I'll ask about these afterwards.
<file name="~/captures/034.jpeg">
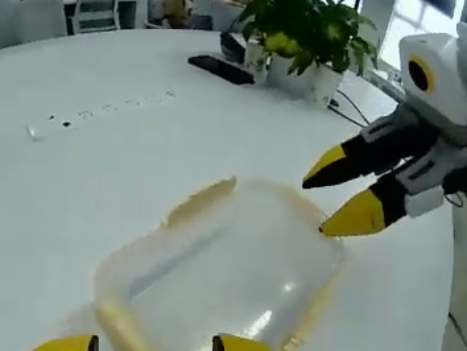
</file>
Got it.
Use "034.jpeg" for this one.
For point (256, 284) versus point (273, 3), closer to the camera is point (256, 284).
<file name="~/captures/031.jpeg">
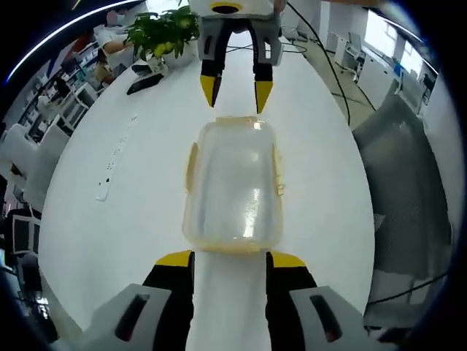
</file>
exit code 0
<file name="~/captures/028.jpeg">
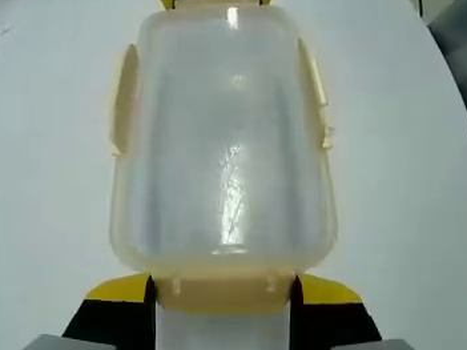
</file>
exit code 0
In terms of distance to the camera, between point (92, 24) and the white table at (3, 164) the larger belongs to point (92, 24).
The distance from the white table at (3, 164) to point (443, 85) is 47.6 centimeters.
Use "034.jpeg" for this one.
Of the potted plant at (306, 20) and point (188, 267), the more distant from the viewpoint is the potted plant at (306, 20).
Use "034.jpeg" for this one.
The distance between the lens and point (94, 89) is 44.2 centimeters.
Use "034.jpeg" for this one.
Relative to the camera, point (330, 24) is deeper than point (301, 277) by 30.7 centimeters.
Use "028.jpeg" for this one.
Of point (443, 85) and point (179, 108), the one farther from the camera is point (443, 85).
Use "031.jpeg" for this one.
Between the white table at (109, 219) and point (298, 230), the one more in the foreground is point (298, 230).
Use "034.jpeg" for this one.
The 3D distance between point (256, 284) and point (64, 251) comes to 17.3 centimeters.
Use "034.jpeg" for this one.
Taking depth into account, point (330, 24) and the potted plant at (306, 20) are 5.8 centimeters apart.
